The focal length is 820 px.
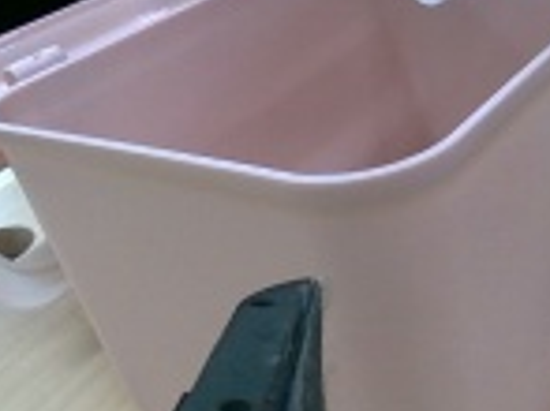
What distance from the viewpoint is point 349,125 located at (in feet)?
1.268

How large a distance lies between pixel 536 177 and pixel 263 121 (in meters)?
0.161

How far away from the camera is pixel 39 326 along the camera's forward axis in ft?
1.264

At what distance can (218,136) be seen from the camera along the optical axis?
32.6 cm

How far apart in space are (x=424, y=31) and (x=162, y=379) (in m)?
0.211

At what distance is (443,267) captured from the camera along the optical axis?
177mm

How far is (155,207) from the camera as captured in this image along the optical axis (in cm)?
20.5

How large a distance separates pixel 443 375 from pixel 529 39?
20.9cm

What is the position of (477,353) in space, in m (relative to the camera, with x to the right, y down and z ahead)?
(0.051, 0.037, 0.197)

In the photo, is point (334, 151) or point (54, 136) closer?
point (54, 136)

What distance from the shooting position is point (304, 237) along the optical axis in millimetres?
173

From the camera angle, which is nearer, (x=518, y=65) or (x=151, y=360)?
(x=151, y=360)

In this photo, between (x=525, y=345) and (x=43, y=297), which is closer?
(x=525, y=345)

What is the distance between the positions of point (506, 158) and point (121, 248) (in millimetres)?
108

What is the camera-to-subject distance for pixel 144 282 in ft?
0.767

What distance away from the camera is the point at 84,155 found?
21.4cm

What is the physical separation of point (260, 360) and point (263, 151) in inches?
10.42

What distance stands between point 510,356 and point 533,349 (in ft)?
0.051

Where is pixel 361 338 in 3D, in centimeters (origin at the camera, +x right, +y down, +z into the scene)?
(2.0, 3.1, 18.5)

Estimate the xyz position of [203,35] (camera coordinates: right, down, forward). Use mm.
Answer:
(-24, -62, 315)

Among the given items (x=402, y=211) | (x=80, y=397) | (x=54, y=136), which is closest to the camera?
(x=402, y=211)

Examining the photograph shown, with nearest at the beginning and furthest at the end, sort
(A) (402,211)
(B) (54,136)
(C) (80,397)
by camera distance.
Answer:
(A) (402,211) → (B) (54,136) → (C) (80,397)

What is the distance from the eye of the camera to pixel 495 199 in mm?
186
